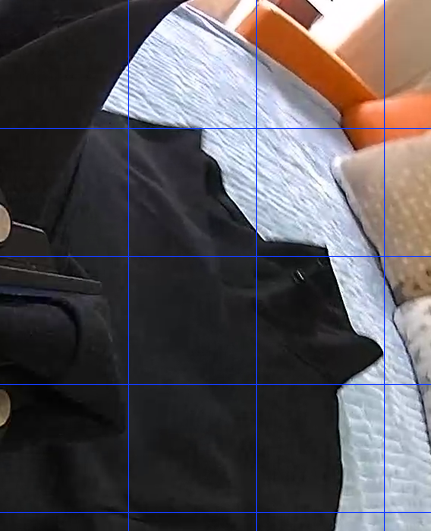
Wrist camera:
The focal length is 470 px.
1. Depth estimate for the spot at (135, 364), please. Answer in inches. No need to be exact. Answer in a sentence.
Seen from the camera, the spot at (135, 364) lies at a depth of 11 in.
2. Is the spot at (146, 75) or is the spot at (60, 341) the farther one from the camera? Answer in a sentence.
Of the spot at (146, 75) and the spot at (60, 341), the more remote from the camera is the spot at (146, 75).
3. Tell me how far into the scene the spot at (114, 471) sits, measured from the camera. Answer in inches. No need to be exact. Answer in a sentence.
The distance between the lens and the spot at (114, 471) is 9 in.
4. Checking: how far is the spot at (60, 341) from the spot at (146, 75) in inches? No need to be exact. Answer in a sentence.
The vector from the spot at (60, 341) to the spot at (146, 75) has a length of 26 in.
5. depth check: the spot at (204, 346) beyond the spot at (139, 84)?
no
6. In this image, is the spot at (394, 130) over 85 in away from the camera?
no
